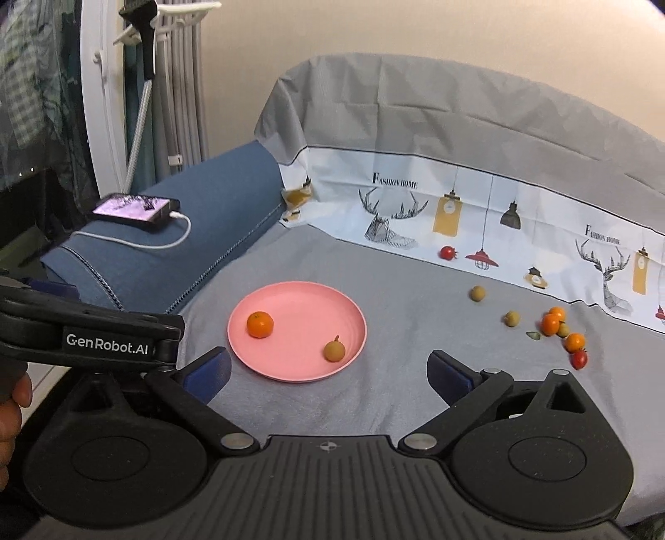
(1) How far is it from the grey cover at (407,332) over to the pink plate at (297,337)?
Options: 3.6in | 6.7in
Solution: 6.7in
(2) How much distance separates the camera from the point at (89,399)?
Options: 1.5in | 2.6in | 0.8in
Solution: 2.6in
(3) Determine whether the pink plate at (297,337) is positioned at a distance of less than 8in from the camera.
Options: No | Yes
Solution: No
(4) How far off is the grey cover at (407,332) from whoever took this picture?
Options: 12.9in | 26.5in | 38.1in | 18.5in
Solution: 18.5in
